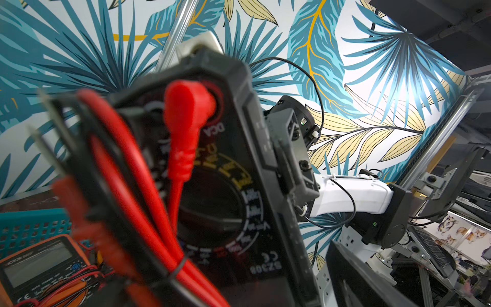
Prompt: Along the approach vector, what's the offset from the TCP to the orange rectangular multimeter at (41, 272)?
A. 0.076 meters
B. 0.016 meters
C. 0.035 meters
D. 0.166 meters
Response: A

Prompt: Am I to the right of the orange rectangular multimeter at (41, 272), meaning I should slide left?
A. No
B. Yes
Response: B

